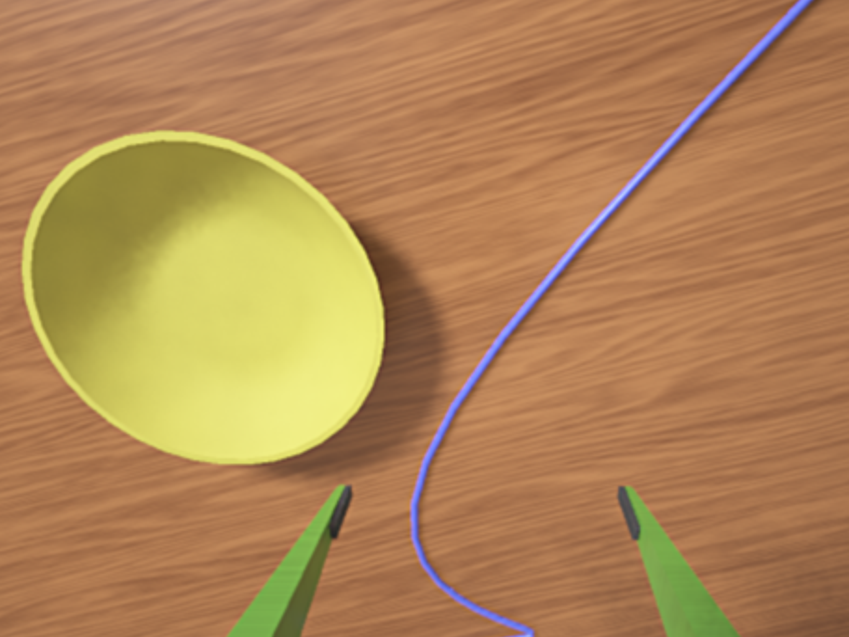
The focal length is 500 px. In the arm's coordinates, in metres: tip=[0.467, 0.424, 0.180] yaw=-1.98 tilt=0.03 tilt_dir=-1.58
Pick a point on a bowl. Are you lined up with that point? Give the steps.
Bowl: at (203, 297)
Going straight down, the gripper lands at: (478, 349)
Error right in the image: about -0.127 m
Error up in the image: about 0.029 m
Image right, in the arm's axes = (cos(yaw), sin(yaw)) = (cos(-1.98), sin(-1.98)) = (-0.398, -0.917)
Image up, in the arm's axes = (-sin(yaw), cos(yaw)) = (0.917, -0.398)
Move = error right * image right + error up * image up = -0.127 * (-0.398, -0.917) + 0.029 * (0.917, -0.398) = (0.077, 0.105) m
Target = tip + move = (0.467, 0.424) + (0.077, 0.105) = (0.544, 0.529) m
Distance to move = sqrt(0.077^2 + 0.105^2) = 0.130 m
Lined up (within 0.02 m)? 0.130 >= 0.02, so no
